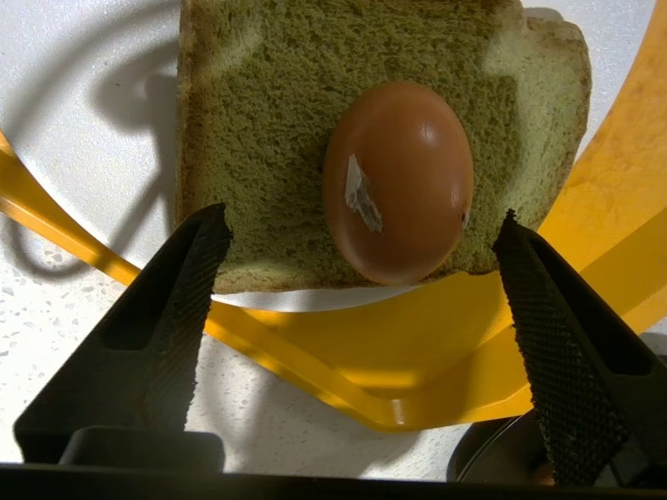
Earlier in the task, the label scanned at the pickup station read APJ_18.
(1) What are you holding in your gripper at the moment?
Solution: Nothing, the gripper is open
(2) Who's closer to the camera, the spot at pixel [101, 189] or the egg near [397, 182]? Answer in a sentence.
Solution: Between the spot at pixel [101, 189] and the egg near [397, 182], the one that comes first in depth is the egg near [397, 182].
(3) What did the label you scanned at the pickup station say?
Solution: It read APJ_18
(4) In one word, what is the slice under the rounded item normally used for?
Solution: Eating
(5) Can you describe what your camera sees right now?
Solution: I see a brown egg resting on a slice of bread, with a white surface beneath the bread. A yellow-orange object with a raised edge curves around it, and a dark object is partly visible at the bottom right. My two black gripper fingers reach in from the lower left and right over a pale speckled surface.
